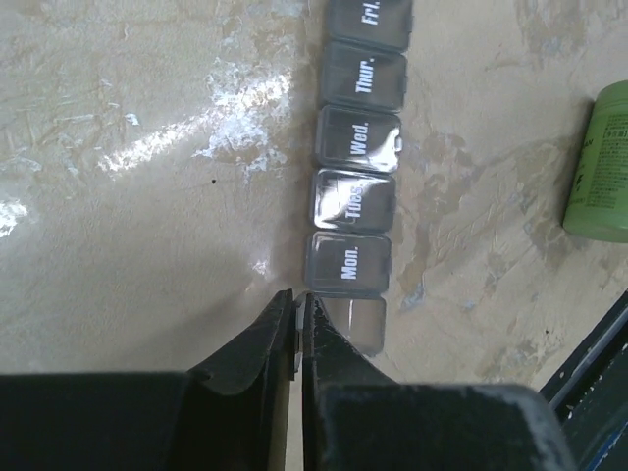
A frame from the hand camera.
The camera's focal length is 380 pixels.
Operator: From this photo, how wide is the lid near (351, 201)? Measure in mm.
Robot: 28 mm, roughly.
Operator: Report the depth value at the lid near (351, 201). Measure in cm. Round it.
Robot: Roughly 18 cm.
